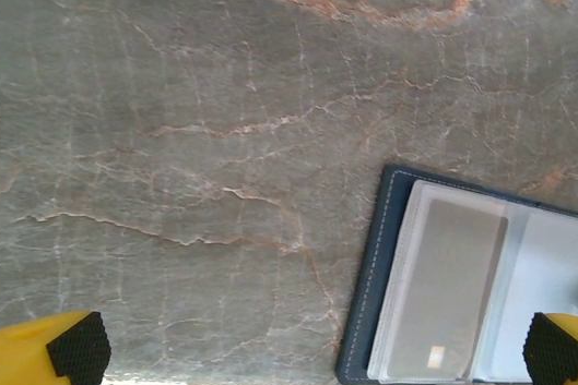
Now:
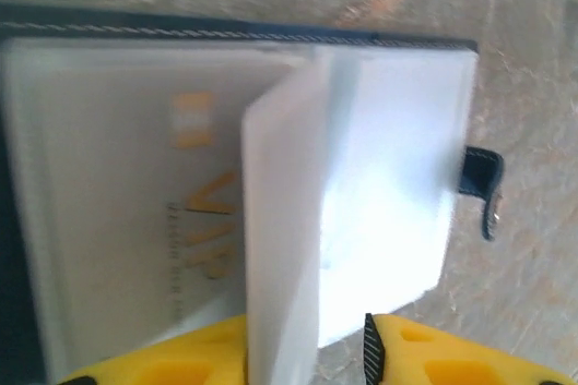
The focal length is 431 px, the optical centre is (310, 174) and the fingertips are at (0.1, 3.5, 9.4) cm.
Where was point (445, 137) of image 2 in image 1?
[577, 271]
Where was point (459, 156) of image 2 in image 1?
out of view
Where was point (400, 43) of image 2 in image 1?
[551, 209]
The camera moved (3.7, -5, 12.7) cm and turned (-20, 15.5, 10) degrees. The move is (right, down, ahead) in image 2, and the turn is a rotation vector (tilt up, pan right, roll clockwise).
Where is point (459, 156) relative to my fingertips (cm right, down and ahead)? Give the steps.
Same point in image 1: out of view, so can't triangulate
Depth by eye ≈ 16.2 cm
Right of the camera = (x - centre x) * depth / focal length = (459 - 310) * 16.2 / 431 = 5.6 cm
Down from the camera = (y - centre y) * depth / focal length = (156 - 174) * 16.2 / 431 = -0.7 cm
Offset = (right, down, depth) - fingertips = (5.6, -0.7, 16.2) - (0.1, 3.5, 9.4) = (5.5, -4.2, 6.8) cm
Between the fingers? no
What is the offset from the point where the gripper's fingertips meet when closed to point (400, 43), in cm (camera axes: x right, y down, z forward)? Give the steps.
Same point in image 1: (551, 209)
Lens distortion: too large to triangulate
Depth by eye ≈ 13.5 cm
Right of the camera = (x - centre x) * depth / focal length = (400 - 310) * 13.5 / 431 = 2.8 cm
Down from the camera = (y - centre y) * depth / focal length = (43 - 174) * 13.5 / 431 = -4.1 cm
Offset = (right, down, depth) - fingertips = (2.8, -4.1, 13.5) - (0.1, 3.5, 9.4) = (2.7, -7.6, 4.1) cm
Between the fingers? no
